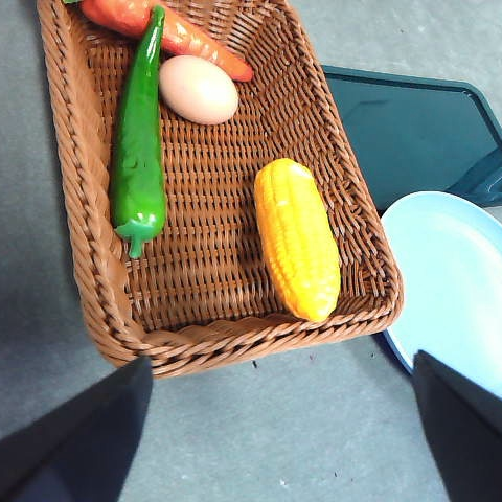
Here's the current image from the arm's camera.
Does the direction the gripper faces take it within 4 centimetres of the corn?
Yes
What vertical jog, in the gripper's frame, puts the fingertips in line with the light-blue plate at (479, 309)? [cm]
The gripper's vertical error to the light-blue plate at (479, 309), expressed in its own frame, is 13 centimetres down.
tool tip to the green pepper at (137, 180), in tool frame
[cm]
Estimate: 9 centimetres left, 1 centimetre up and 18 centimetres forward.
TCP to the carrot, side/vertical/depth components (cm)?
11 centimetres left, 11 centimetres up and 25 centimetres forward to get there.
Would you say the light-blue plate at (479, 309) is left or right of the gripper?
Confirmed: right.
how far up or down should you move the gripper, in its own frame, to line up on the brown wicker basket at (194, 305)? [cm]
In the gripper's frame, the vertical correction needed to align with the brown wicker basket at (194, 305) is 7 centimetres down.
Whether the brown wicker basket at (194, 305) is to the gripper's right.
No
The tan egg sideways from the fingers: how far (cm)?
Around 6 centimetres left.
